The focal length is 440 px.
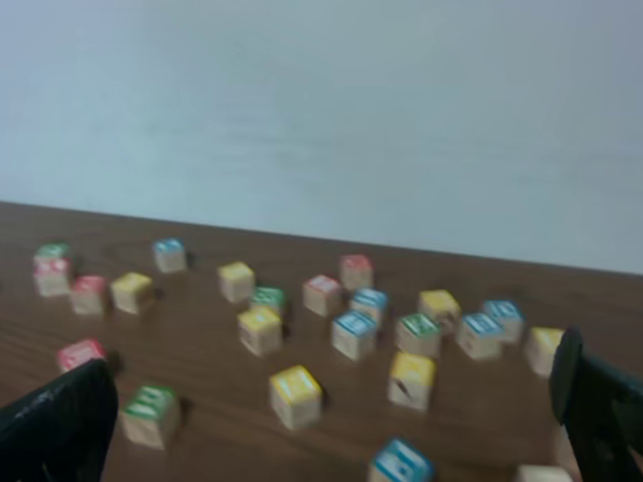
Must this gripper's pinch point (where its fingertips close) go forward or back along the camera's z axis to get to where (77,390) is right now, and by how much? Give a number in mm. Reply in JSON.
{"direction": "back", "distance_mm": 17}

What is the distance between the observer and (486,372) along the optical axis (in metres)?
0.402

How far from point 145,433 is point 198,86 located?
1.437ft

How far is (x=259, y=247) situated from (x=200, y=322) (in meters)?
0.175

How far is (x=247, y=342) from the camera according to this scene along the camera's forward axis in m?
0.425

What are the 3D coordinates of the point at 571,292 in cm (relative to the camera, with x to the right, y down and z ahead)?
(30.7, 6.3, 52.6)

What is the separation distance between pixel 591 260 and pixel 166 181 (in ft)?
2.002

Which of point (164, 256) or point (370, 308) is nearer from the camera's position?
point (370, 308)

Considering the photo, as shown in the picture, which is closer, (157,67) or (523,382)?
(523,382)

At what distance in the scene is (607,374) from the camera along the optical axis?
7.9 cm

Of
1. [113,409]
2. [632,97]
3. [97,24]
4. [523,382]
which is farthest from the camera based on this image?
[97,24]

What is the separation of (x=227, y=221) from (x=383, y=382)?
14.70 inches

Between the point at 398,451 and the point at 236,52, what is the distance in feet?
1.610

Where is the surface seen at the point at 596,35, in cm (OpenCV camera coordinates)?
(30.1, -22.5, 46.3)

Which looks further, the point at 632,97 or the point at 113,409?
the point at 632,97

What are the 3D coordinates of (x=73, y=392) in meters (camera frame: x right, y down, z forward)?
(-0.044, 0.027, 0.077)

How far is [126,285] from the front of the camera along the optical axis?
0.468 metres

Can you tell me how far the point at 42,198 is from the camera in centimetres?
72.2

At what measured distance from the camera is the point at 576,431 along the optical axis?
0.086m

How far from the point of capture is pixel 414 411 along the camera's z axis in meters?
0.361

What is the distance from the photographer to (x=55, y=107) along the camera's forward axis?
64.4 cm

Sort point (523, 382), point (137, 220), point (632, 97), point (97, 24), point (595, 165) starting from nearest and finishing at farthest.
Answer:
point (523, 382) < point (632, 97) < point (595, 165) < point (97, 24) < point (137, 220)

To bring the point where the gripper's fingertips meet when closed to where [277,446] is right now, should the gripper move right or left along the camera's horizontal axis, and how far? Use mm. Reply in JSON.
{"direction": "left", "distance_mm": 35}

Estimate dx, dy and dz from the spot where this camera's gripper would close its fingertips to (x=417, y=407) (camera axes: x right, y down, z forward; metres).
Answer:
(0.079, 0.105, 0.268)

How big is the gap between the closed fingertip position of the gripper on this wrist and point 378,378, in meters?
0.318

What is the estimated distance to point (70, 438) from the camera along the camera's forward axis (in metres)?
0.076

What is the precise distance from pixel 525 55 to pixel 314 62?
248 millimetres
